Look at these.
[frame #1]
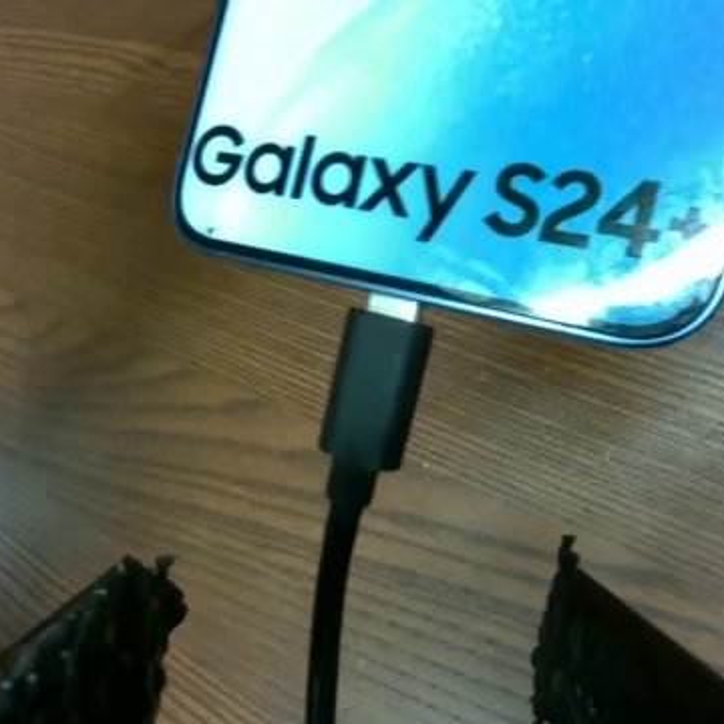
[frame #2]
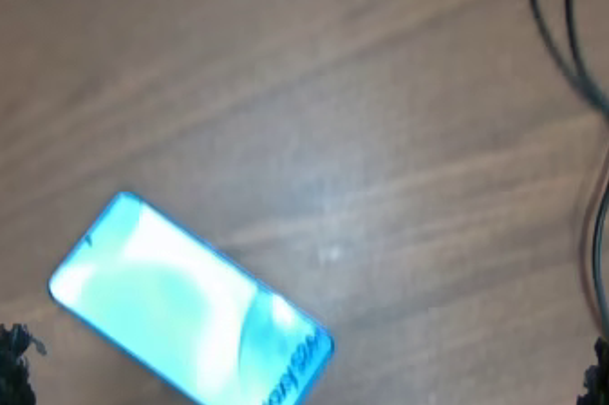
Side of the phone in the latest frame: left.
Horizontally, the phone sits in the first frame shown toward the right.
